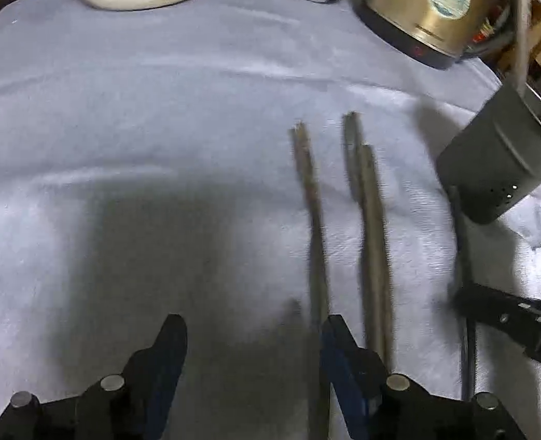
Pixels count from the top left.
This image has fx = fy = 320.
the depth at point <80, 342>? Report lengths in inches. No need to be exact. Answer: 5
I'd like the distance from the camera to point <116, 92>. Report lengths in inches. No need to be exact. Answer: 8
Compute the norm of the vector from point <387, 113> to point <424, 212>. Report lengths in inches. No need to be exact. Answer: 4
